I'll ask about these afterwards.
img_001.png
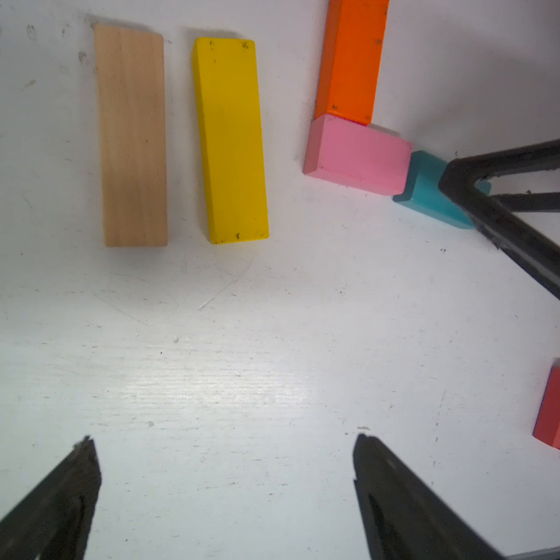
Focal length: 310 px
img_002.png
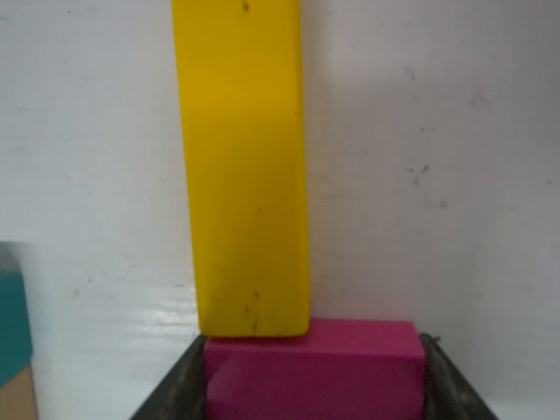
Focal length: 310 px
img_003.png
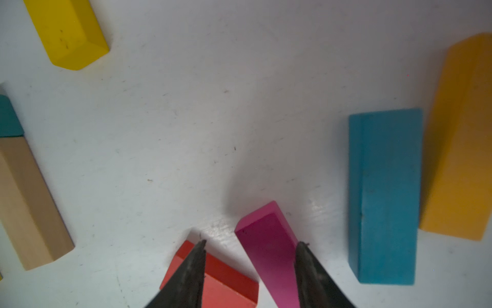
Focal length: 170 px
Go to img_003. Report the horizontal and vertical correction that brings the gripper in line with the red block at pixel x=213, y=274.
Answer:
2.6 cm left, 2.7 cm down
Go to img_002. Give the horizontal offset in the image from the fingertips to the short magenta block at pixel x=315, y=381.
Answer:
0.3 cm left
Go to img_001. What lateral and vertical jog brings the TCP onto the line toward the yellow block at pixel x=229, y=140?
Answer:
0.2 cm left, 7.4 cm up
